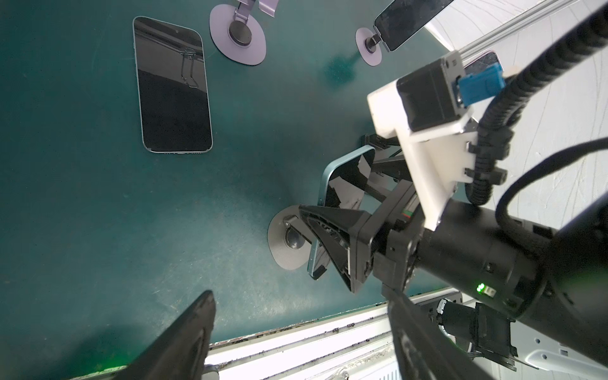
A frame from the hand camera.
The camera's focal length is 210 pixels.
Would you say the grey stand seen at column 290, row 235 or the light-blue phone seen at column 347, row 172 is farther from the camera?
I'd go with the grey stand.
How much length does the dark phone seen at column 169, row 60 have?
About 15.1 cm, I think.
